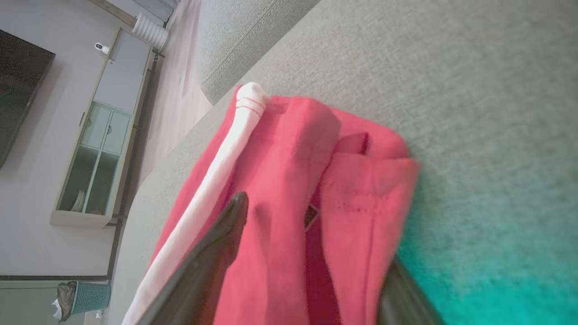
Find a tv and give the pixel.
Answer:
(18, 90)

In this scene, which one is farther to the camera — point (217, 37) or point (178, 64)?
point (178, 64)

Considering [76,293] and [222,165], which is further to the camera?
[76,293]

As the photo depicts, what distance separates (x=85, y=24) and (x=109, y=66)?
2.901 feet

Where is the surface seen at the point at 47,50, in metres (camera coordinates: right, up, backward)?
(-2.274, 1.221, -1.936)

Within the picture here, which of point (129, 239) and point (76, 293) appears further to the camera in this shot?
point (76, 293)

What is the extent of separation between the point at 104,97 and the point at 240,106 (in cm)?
251.7

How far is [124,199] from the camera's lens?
6.602 ft

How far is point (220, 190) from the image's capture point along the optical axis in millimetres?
135

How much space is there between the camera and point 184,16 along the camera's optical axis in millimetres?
2382

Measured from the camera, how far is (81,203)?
1633mm

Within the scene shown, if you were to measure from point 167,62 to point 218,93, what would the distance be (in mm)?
2540

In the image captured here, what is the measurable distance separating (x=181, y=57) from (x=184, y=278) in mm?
2428

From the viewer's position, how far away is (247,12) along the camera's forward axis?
322mm

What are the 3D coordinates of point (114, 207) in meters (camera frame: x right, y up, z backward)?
(-1.407, -0.220, -1.763)

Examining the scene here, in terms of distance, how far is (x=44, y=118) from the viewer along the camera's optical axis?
1.836 metres

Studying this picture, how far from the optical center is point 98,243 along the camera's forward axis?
6.071 feet

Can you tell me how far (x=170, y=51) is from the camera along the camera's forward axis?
2.451 meters
